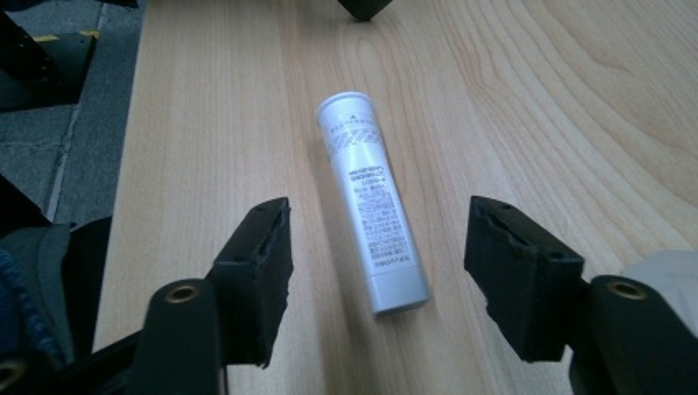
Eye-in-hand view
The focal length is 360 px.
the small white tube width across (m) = 0.02
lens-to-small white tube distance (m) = 0.12
